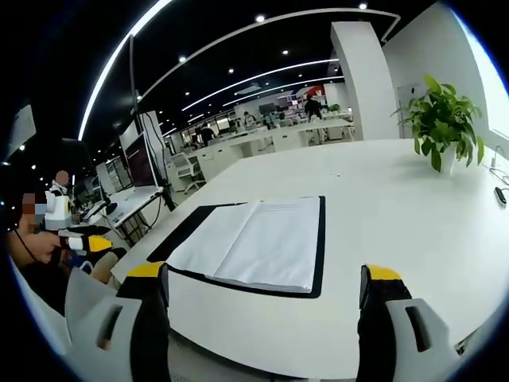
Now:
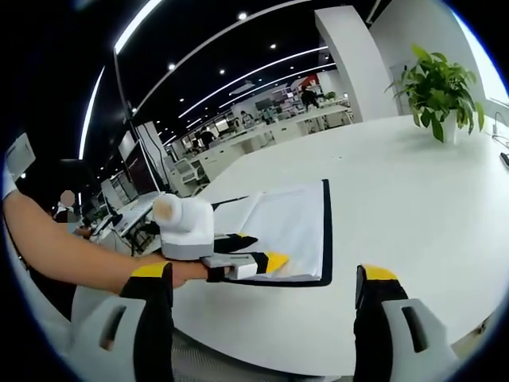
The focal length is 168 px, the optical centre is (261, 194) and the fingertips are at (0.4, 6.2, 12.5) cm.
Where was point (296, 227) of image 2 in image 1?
[290, 240]
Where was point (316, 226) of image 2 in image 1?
[310, 241]
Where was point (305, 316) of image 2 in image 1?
[295, 323]
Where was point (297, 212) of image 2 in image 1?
[293, 225]
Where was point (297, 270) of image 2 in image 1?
[289, 281]
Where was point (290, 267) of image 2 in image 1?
[283, 278]
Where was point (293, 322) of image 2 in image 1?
[284, 328]
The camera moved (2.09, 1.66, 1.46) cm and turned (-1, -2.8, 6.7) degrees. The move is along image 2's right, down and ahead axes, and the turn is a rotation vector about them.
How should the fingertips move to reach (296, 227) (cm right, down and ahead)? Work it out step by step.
Same point in image 1: (290, 240)
Lens distortion: small
Corrected for the turn = (290, 240) rotated by (1, 2.8, -6.7) degrees = (303, 233)
Shift in x = 303 - 296 = 7 px, too small to triangulate
Depth by eye ≈ 31.6 cm
Right of the camera = (x - centre x) × depth / focal length = (296 - 261) × 31.6 / 168 = 6.6 cm
Down from the camera = (y - centre y) × depth / focal length = (227 - 194) × 31.6 / 168 = 6.2 cm
Offset = (right, down, depth) - fingertips = (6.6, 6.2, 31.6) - (0.4, 6.2, 12.5) = (6.2, 0.0, 19.1) cm
Between the fingers? no
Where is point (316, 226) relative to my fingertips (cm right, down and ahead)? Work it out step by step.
Same point in image 1: (310, 241)
Lens distortion: small
Corrected for the turn = (310, 241) rotated by (1, 2.8, -6.7) degrees = (324, 232)
Shift in x = 324 - 316 = 8 px, too small to triangulate
Depth by eye ≈ 29.2 cm
Right of the camera ≈ 10.2 cm
Down from the camera ≈ 5.8 cm
Offset = (right, down, depth) - fingertips = (10.2, 5.8, 29.2) - (0.4, 6.2, 12.5) = (9.8, -0.4, 16.7) cm
Between the fingers? no
